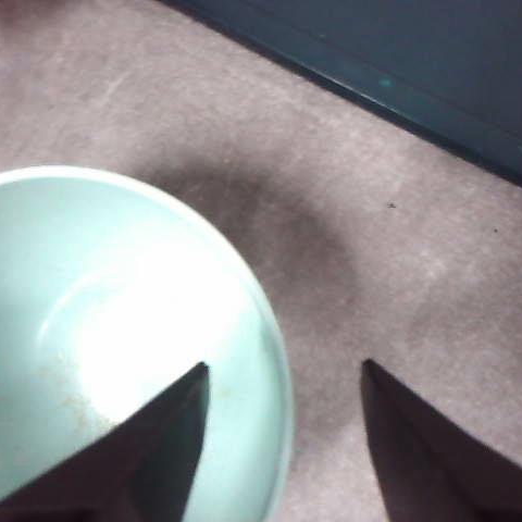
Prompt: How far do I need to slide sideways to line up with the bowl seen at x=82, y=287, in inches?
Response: left: 2.7

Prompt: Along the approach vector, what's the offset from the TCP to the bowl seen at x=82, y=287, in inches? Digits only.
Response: 1.9

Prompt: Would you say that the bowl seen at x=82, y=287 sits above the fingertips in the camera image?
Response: yes

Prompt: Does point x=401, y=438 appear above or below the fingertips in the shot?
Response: below

